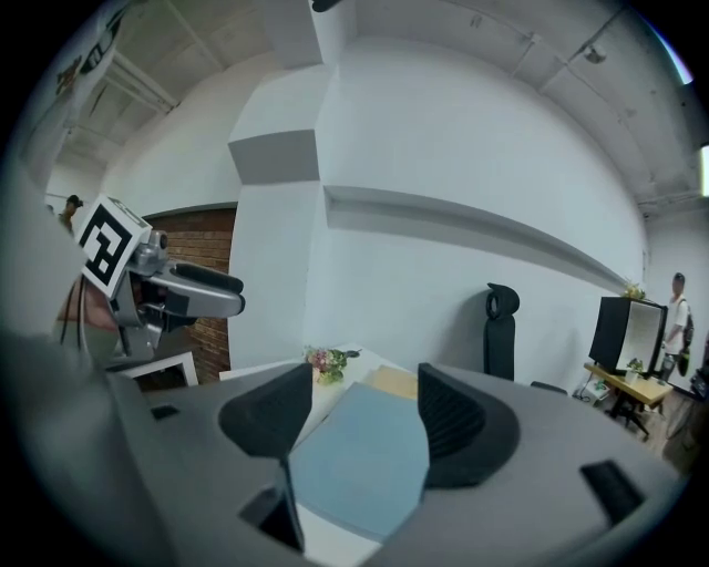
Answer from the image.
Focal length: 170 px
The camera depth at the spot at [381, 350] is 85.1cm.
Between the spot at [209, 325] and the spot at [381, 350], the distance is 113.1cm.
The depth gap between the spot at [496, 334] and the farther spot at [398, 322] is 25.1cm.
